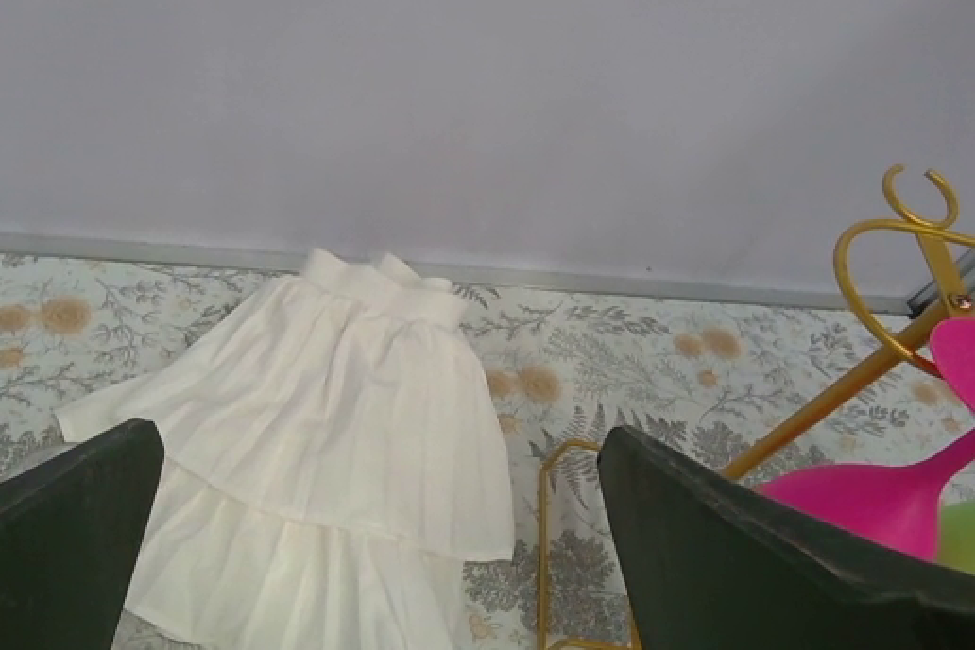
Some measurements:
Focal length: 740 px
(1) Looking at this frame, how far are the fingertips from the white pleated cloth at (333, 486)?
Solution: 35.5 cm.
